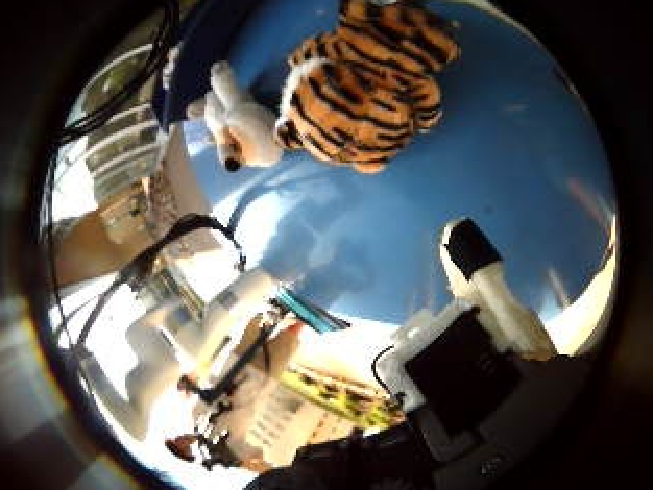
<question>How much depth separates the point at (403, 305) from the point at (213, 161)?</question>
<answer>Roughly 0.040m.</answer>
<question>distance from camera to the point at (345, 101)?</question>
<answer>Roughly 0.072m.</answer>
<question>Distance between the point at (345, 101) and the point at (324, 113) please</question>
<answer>Roughly 0.015m.</answer>
